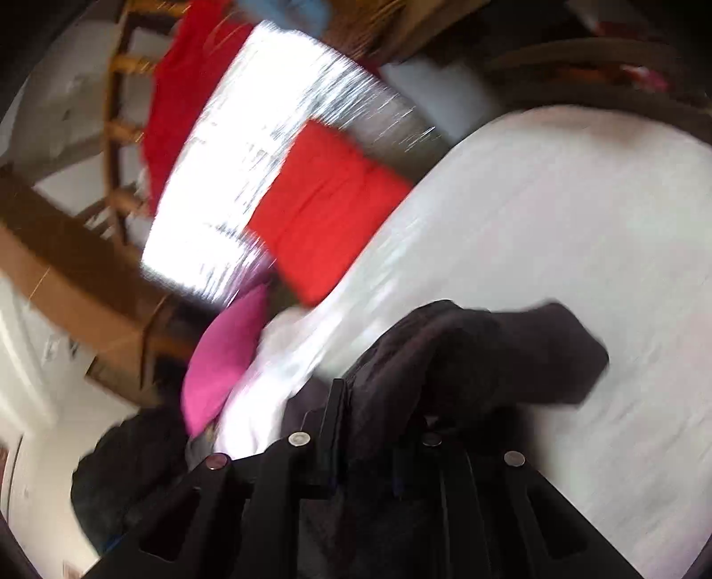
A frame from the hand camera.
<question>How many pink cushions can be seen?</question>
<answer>Just one</answer>
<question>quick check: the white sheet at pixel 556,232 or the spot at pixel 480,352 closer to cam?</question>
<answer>The spot at pixel 480,352</answer>
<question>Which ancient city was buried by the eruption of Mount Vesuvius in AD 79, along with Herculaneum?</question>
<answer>Pompeii was buried by the eruption.</answer>
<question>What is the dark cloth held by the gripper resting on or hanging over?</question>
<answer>The dark cloth is over the white sheet.</answer>
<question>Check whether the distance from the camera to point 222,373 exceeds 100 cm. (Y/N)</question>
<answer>N</answer>
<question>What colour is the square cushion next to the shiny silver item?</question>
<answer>Red</answer>
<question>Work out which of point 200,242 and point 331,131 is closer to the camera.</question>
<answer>Point 331,131</answer>
